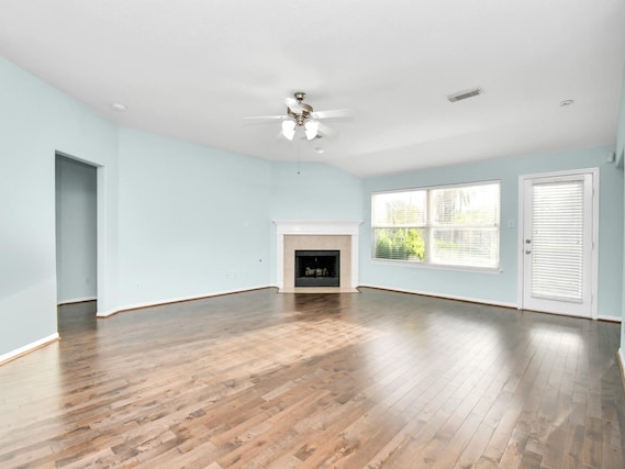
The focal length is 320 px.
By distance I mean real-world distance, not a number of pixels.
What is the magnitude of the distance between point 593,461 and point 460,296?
13.3 feet

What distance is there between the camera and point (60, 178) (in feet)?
17.0

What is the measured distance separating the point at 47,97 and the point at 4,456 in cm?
331

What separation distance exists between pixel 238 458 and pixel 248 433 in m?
0.22

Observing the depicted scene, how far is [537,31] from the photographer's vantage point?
225cm

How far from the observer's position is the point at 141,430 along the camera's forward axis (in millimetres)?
1876

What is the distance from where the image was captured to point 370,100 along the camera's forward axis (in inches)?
138

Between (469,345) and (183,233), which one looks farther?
(183,233)

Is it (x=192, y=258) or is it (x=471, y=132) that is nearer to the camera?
(x=471, y=132)

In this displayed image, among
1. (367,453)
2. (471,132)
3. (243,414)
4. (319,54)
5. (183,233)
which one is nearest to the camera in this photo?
(367,453)

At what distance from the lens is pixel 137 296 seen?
4.83m

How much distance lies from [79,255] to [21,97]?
10.1ft

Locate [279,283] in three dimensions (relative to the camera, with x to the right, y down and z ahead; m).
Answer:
(-0.68, 1.03, 6.59)

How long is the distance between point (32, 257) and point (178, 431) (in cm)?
257

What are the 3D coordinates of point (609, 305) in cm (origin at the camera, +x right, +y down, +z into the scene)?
(400, 96, 426)

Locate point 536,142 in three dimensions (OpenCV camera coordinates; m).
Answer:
(3.14, -1.29, 4.43)

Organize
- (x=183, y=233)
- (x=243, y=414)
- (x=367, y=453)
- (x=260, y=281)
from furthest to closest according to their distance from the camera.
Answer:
(x=260, y=281) → (x=183, y=233) → (x=243, y=414) → (x=367, y=453)

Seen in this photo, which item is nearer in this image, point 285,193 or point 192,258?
point 192,258

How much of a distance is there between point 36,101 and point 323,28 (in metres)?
3.00

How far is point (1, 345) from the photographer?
2.82 metres

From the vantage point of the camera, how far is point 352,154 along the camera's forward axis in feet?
19.1

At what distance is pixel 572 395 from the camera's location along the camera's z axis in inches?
90.7

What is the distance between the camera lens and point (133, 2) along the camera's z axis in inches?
82.8
